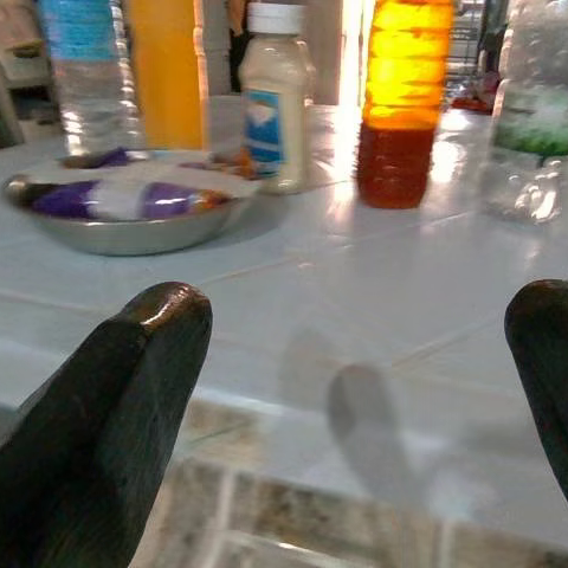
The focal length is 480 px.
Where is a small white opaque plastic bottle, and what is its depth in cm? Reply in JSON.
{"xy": [275, 70], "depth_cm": 35.5}
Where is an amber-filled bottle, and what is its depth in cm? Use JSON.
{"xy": [408, 46], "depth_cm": 32.6}
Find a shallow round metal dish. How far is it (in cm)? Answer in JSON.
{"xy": [156, 236], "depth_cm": 27.6}
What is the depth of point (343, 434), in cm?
17.7
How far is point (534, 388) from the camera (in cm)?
9.0
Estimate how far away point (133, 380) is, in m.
0.065
